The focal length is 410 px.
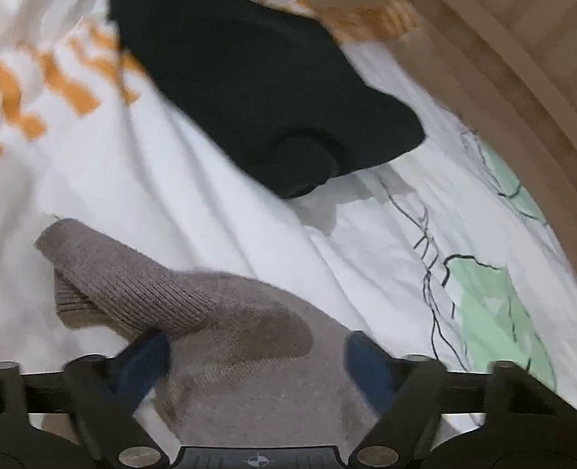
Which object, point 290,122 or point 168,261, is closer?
point 168,261

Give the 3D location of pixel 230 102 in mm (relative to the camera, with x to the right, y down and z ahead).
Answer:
(-35, -82, 239)

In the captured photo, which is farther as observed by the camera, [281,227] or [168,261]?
[281,227]

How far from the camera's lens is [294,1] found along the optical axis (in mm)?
507

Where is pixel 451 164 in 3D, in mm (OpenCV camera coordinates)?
(215, -92, 494)

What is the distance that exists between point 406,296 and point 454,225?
0.200 metres

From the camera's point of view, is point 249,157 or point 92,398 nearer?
point 92,398

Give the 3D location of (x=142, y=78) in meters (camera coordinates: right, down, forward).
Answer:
(-0.099, -0.109, 0.249)

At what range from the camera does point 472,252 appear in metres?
0.442

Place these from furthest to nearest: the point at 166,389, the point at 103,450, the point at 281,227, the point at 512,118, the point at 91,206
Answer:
1. the point at 512,118
2. the point at 281,227
3. the point at 91,206
4. the point at 166,389
5. the point at 103,450

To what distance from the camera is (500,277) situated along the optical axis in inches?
18.10

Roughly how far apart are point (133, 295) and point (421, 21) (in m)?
1.039

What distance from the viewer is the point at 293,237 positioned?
238mm

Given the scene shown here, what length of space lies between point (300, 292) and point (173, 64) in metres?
0.168

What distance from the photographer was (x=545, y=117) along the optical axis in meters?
0.914

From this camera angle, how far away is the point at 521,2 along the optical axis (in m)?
0.808

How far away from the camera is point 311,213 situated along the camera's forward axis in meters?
0.276

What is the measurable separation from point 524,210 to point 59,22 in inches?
29.15

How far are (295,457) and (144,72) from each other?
0.871ft

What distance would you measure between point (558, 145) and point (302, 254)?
1064 millimetres

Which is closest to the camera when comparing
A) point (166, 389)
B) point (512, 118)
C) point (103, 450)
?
point (103, 450)

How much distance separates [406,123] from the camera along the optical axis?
34.7cm

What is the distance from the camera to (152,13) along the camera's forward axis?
0.244 m
